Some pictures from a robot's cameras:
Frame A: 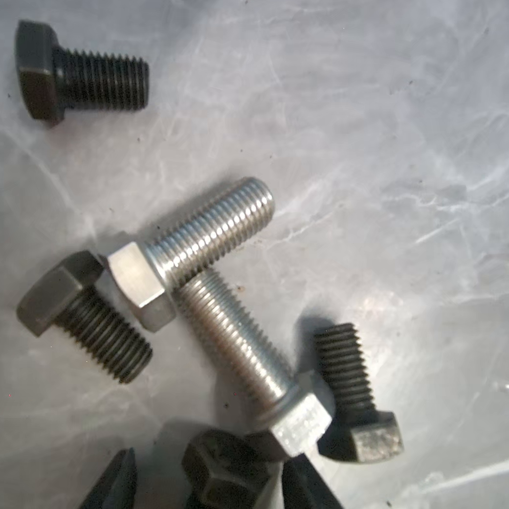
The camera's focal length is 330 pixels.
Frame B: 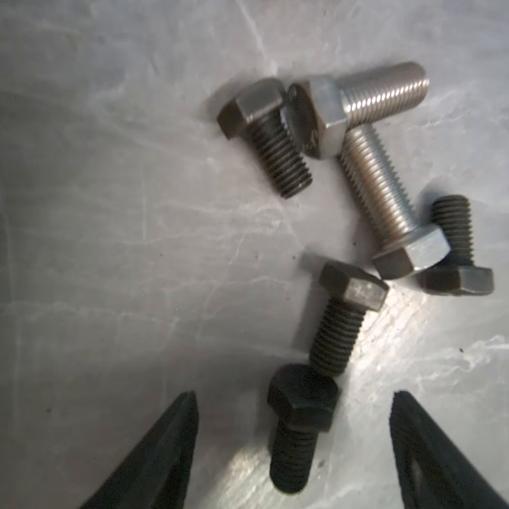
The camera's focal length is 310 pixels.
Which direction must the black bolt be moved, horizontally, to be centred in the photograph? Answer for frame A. right
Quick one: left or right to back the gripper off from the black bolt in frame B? left
